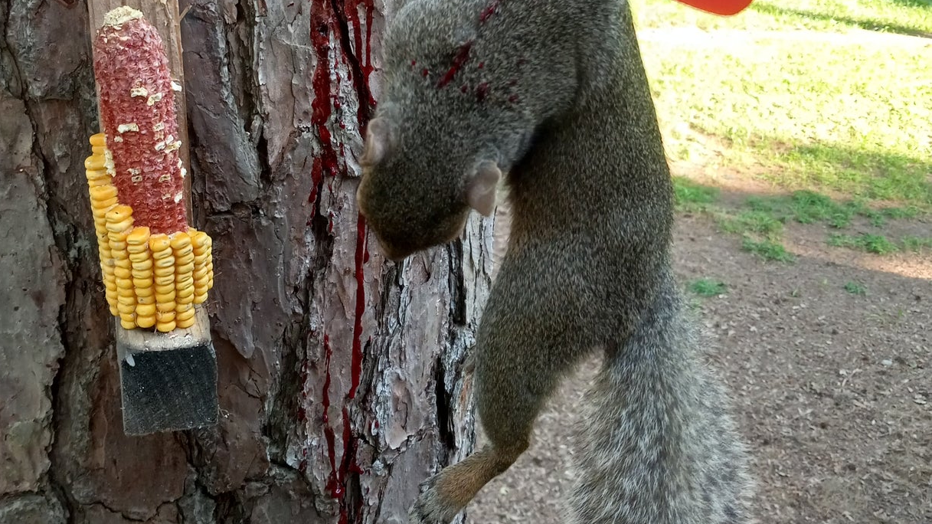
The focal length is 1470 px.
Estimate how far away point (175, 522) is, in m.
0.849
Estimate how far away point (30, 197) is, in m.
0.789
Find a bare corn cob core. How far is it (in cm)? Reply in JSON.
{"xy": [141, 119], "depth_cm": 68.5}
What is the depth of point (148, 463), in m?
0.834
